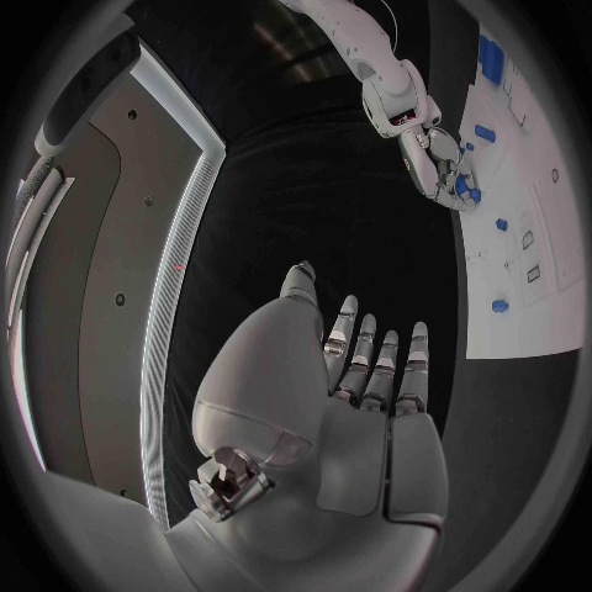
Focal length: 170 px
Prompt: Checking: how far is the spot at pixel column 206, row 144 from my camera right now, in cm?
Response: Looks like 112.8 cm.

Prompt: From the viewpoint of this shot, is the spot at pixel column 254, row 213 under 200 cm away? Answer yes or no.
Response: Yes

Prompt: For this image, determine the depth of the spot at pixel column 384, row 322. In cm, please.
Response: Roughly 56.3 cm.

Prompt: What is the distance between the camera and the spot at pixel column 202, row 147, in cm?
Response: 111.1 cm.

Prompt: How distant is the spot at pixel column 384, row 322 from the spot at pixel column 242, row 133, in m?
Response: Roughly 1.688 m in a straight line.

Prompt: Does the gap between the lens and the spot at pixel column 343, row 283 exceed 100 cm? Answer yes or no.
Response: No

